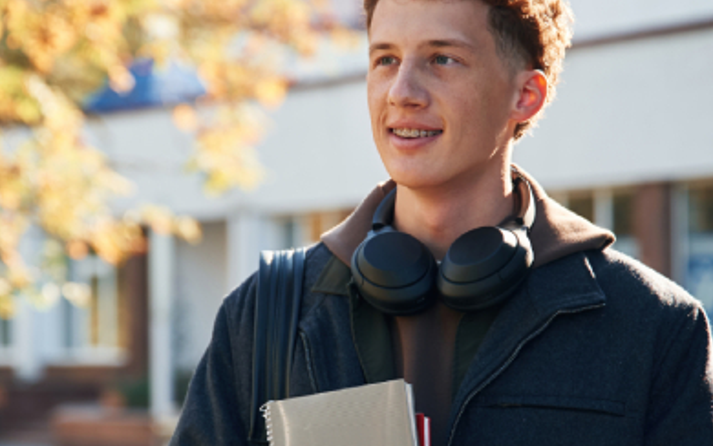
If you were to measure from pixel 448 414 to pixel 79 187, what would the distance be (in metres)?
6.15

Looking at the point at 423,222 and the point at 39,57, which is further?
the point at 39,57

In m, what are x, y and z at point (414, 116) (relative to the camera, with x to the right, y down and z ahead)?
(0.08, -0.16, 1.94)

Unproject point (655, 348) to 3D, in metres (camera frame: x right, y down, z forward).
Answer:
(0.43, 0.18, 1.87)

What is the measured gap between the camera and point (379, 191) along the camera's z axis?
7.15 ft

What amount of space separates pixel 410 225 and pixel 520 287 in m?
0.23

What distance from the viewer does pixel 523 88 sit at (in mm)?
2017

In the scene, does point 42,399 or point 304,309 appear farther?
point 42,399

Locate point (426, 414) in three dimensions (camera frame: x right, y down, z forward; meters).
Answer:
(0.11, 0.29, 1.93)

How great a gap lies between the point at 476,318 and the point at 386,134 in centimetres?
31

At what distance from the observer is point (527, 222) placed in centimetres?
200

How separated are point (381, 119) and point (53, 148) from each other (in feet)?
18.7

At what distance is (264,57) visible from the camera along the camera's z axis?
887 centimetres

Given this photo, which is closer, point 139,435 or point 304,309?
point 304,309

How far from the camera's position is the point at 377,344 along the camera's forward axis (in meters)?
1.94

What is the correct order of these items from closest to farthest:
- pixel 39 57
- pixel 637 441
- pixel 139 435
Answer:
pixel 637 441, pixel 39 57, pixel 139 435

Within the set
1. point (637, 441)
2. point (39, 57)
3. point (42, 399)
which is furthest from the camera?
point (42, 399)

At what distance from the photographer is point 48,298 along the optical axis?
7386 mm

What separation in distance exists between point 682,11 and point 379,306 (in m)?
18.3

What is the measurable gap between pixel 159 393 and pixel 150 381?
4.36ft

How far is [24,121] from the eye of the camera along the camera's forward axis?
7.53 metres

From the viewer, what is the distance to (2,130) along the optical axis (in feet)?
25.3

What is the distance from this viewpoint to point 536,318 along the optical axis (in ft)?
6.14
